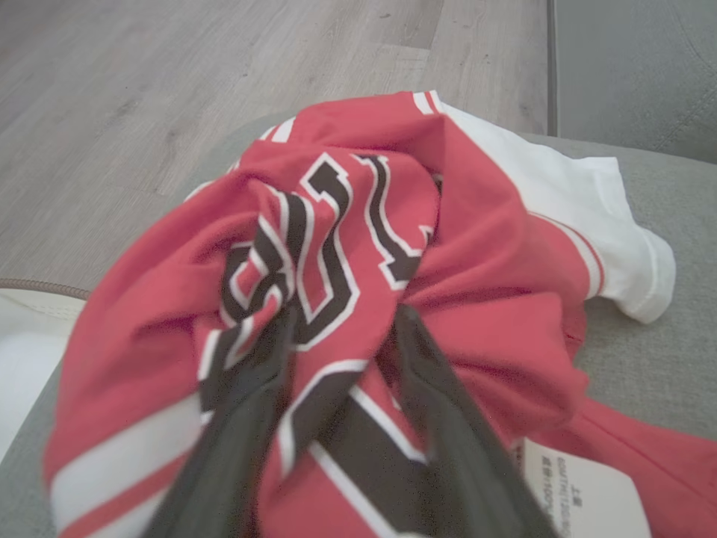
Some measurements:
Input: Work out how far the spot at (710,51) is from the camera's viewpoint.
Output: 361 mm.
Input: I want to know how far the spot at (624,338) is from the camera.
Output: 154 mm.
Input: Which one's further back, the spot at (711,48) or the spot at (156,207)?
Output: The spot at (156,207).
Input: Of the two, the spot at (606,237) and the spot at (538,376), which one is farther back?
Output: The spot at (606,237).
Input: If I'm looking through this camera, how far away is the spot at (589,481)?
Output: 97 mm.
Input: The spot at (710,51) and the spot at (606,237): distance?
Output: 388 mm.
